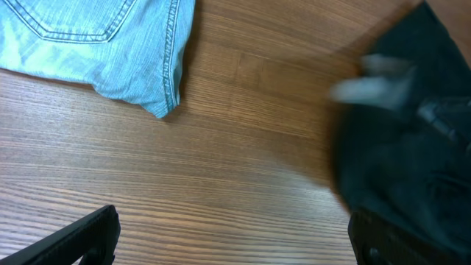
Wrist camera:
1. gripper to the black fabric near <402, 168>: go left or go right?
From what I can see, right.
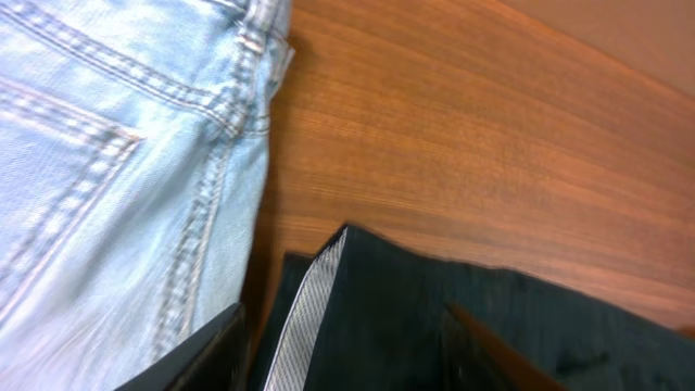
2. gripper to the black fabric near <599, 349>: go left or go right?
From what I can see, right.
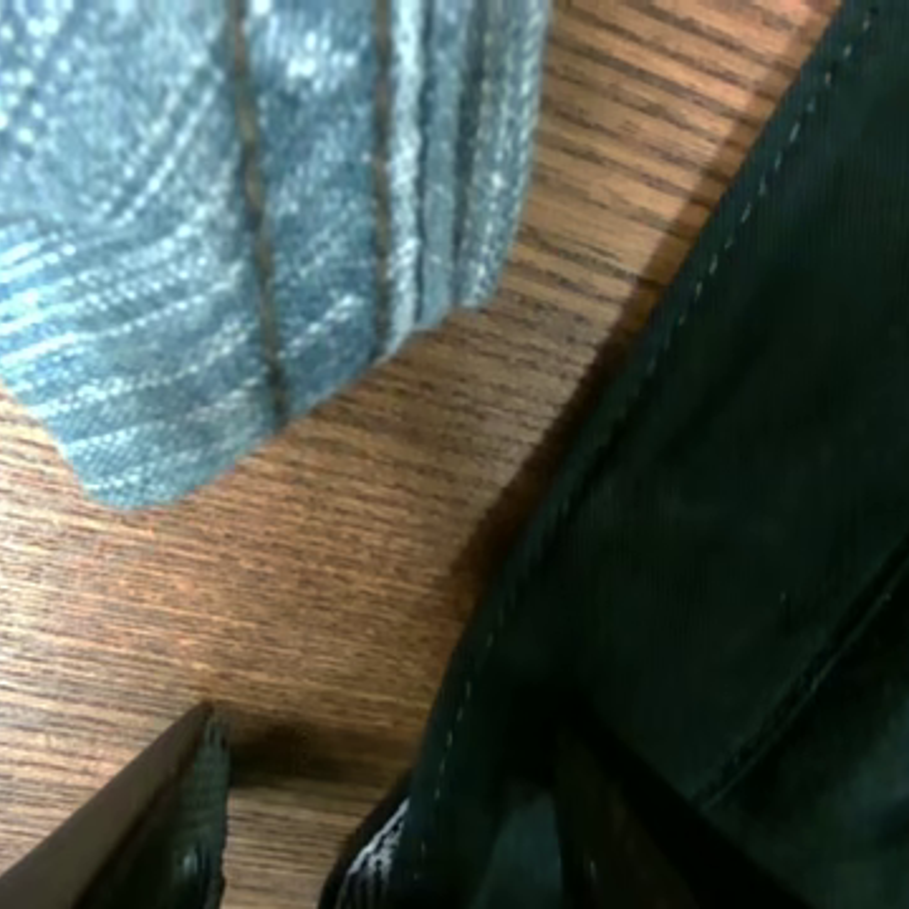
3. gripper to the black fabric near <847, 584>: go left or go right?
From what I can see, right.
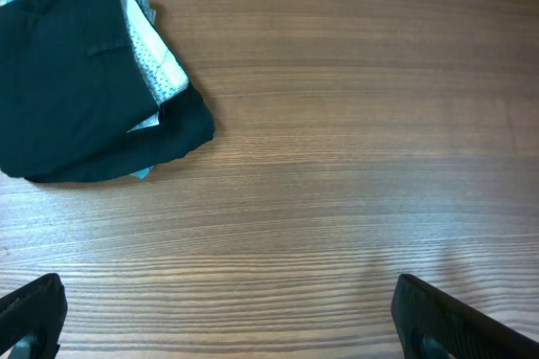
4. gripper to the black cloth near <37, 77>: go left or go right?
From what I can see, left.
